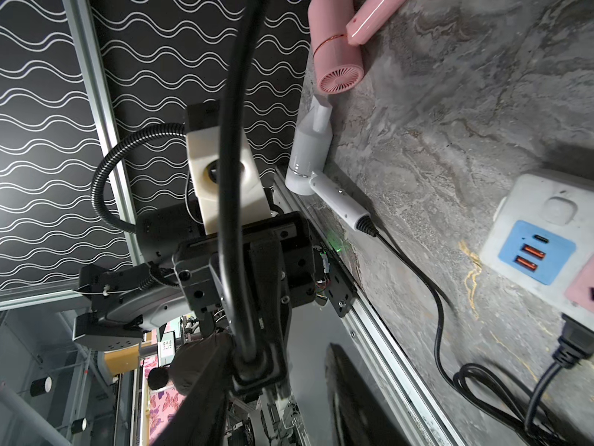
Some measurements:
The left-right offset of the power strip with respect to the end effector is 18.8 centimetres right.
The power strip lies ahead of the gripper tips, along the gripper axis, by 7.9 centimetres.
